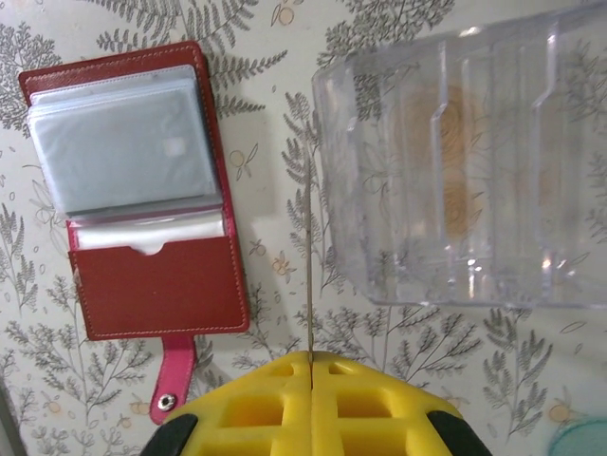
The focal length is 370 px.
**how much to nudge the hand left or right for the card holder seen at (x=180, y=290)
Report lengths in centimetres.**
Left by 7.3 cm.

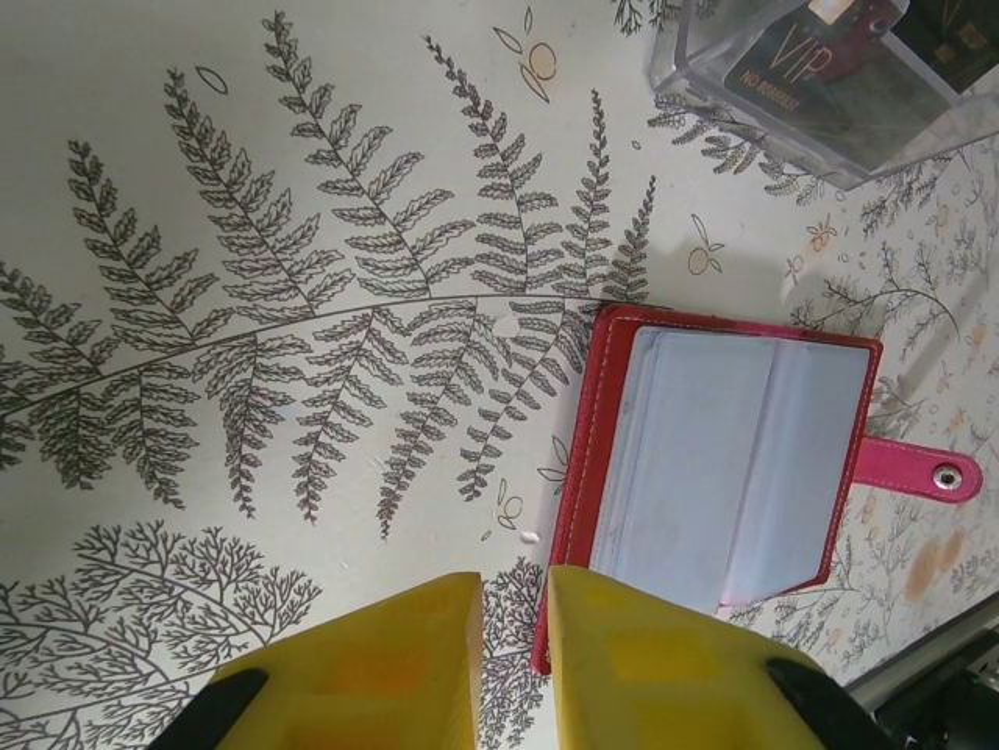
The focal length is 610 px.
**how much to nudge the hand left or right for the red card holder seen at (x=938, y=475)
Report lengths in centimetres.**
Right by 17.7 cm.

